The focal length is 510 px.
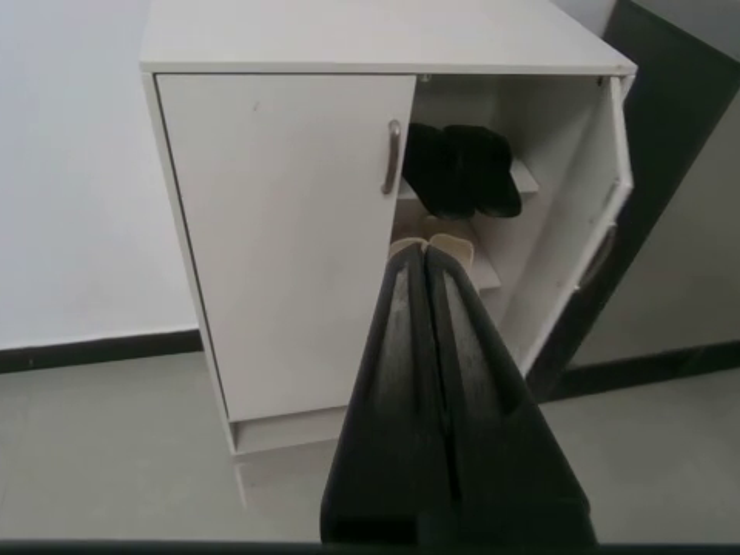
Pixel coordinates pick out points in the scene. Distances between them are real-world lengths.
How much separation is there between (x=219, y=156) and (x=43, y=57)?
0.975 feet

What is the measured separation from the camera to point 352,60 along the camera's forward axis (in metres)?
0.38

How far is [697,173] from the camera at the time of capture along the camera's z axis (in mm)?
562

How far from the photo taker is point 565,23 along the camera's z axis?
1.640ft

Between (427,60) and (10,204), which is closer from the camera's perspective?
(427,60)

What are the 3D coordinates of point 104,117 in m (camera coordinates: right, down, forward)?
(-0.310, -0.186, 0.599)

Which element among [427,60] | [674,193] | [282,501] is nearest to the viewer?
[427,60]

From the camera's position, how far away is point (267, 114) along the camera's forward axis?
39.1cm

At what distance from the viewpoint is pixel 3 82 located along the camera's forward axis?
1.815ft

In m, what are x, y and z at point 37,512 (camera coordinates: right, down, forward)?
(-0.472, 0.334, 0.724)

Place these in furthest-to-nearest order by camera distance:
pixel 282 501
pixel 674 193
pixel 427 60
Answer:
pixel 282 501 > pixel 674 193 > pixel 427 60

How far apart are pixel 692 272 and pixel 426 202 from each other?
0.44 meters

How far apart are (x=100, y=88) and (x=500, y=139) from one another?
1.510ft

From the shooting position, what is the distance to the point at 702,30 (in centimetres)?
55.0

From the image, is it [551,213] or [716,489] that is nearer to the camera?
[551,213]

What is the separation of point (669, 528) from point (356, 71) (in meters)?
0.85

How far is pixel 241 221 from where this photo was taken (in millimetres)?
457

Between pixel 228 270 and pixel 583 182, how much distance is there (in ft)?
1.22

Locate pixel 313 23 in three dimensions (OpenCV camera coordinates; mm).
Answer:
(-46, -208, 419)

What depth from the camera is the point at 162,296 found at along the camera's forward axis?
2.697 feet

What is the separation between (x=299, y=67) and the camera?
37.0 cm

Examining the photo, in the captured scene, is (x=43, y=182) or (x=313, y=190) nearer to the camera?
(x=313, y=190)
